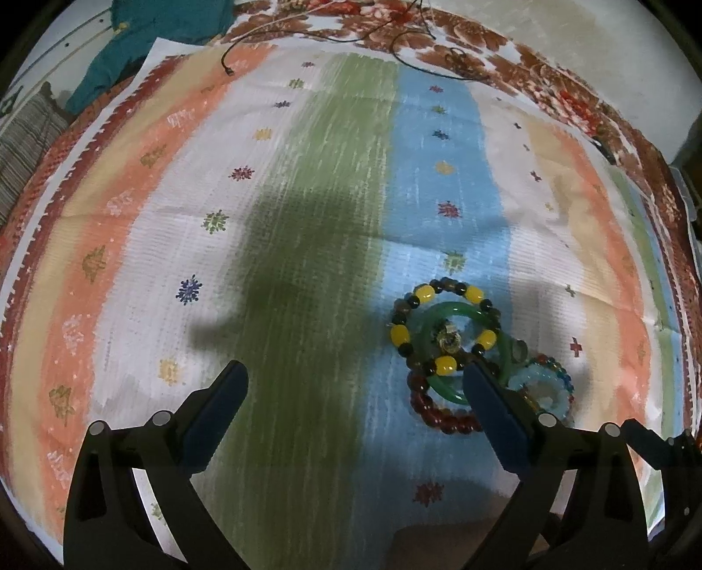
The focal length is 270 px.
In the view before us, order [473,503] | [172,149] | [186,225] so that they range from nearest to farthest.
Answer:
[473,503] < [186,225] < [172,149]

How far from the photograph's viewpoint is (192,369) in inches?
5.77

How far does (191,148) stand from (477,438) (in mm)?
367

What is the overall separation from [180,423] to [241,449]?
0.300 ft

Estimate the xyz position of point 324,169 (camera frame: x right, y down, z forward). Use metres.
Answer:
(-0.028, -0.106, 0.222)

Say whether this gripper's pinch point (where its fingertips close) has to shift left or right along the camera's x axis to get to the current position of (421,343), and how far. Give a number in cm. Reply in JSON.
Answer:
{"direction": "right", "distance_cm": 4.5}

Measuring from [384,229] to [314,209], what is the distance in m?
0.057

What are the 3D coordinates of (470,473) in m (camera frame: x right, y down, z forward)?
(0.083, 0.133, 0.149)

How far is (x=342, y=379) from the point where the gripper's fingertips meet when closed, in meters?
0.038

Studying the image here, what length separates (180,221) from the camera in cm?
18.3

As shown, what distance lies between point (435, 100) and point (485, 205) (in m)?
0.193

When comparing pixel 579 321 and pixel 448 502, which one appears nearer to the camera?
pixel 448 502

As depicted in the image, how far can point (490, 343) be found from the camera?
16.9 centimetres

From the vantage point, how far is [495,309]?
0.180m

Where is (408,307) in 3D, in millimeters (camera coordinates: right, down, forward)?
(36, 12, 184)

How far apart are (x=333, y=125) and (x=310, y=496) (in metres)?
0.322

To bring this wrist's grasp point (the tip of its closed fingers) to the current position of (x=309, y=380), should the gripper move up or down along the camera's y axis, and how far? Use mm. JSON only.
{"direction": "down", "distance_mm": 21}

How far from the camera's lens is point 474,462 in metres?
0.152

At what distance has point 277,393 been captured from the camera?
0.495 feet

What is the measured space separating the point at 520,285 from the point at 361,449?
181mm

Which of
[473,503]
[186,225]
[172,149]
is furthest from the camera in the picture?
[172,149]

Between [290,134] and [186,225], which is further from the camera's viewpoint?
[290,134]

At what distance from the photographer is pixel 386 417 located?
157 millimetres

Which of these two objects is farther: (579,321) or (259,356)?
(579,321)

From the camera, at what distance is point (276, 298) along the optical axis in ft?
0.568

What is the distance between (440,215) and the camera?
0.722 feet

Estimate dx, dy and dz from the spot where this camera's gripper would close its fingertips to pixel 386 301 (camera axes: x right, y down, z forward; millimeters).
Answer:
(21, -27, 55)
